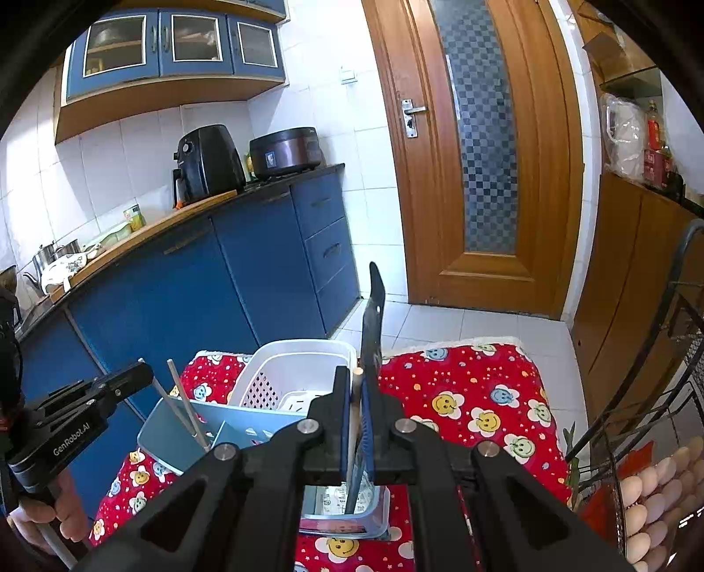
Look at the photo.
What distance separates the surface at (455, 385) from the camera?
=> approximately 31.5 cm
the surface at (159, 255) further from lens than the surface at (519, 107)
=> no
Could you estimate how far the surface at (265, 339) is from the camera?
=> approximately 92.2 cm
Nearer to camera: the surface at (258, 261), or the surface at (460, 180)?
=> the surface at (258, 261)
